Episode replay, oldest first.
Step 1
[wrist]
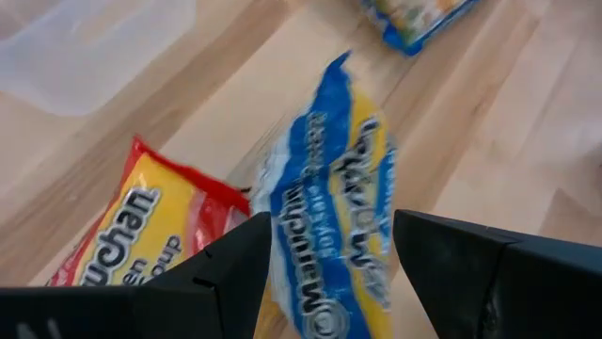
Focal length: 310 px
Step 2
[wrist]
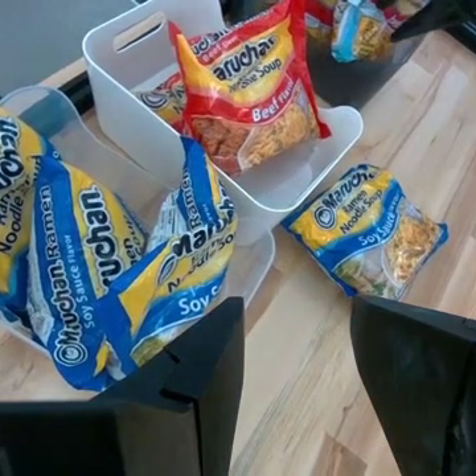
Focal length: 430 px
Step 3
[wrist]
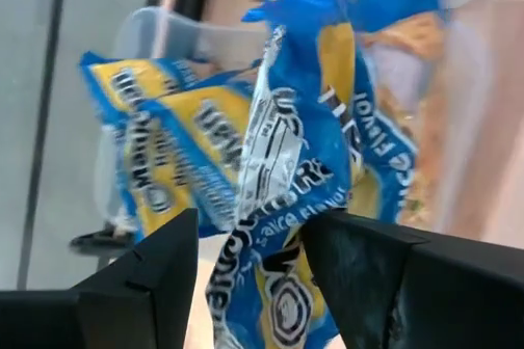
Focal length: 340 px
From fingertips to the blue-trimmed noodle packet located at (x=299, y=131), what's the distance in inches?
1.4 inches
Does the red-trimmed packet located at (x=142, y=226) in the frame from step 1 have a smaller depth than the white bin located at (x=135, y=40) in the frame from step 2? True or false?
true
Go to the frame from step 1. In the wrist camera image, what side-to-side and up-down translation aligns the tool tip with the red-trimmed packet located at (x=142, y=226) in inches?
left by 3.4 inches / down by 0.7 inches
